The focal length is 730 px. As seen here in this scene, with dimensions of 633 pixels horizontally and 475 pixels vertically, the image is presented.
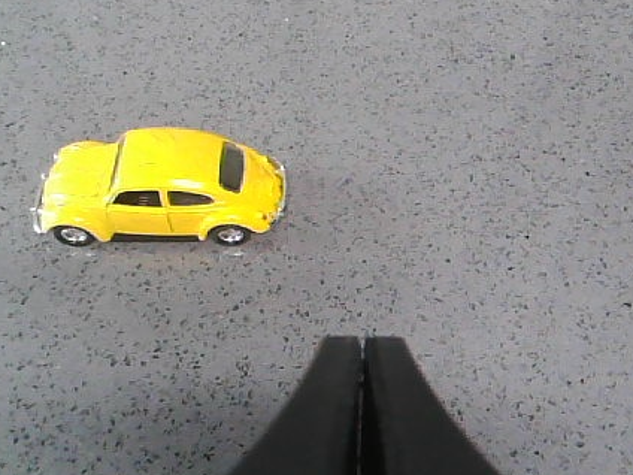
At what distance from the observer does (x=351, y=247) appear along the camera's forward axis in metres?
0.339

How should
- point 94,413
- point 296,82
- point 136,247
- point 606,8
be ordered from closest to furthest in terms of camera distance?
point 94,413, point 136,247, point 296,82, point 606,8

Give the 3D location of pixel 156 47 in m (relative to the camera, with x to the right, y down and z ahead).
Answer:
(-0.089, -0.106, 0.413)

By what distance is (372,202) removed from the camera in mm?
353

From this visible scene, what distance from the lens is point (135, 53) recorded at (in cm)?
41.1

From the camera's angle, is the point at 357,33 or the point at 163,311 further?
the point at 357,33

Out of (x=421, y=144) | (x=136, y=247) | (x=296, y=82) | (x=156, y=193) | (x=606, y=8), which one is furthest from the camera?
(x=606, y=8)

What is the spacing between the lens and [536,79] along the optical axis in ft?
1.296

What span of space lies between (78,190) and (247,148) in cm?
7.6

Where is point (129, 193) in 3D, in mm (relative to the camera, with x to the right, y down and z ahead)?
(-80, -19, 319)

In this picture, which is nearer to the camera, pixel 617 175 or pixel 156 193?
pixel 156 193

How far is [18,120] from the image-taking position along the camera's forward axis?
15.16 inches

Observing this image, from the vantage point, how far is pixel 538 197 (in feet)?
1.154

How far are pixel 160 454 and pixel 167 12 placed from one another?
256 millimetres

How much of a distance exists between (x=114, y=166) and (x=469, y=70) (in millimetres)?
196

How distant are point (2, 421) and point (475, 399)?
0.609 feet

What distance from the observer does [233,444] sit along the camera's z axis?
0.950 ft

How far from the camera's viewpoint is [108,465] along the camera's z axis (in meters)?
0.287

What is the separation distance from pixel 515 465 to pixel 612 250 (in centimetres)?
11.4

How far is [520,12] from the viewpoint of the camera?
42.5 centimetres

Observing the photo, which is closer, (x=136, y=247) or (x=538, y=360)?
(x=538, y=360)

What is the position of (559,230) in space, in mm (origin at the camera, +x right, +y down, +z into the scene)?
(114, -3, 341)

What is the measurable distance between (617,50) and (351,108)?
15.8 cm
